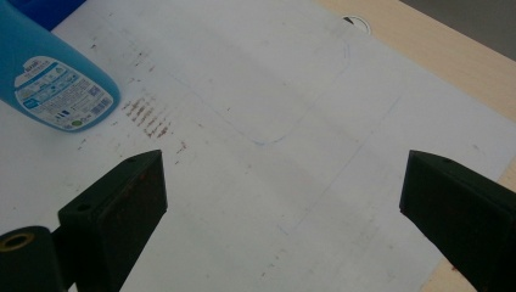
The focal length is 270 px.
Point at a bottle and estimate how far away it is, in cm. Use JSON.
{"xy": [56, 88], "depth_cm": 26.4}
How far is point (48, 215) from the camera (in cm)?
30.7
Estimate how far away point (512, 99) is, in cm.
29.4
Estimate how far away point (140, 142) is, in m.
0.32
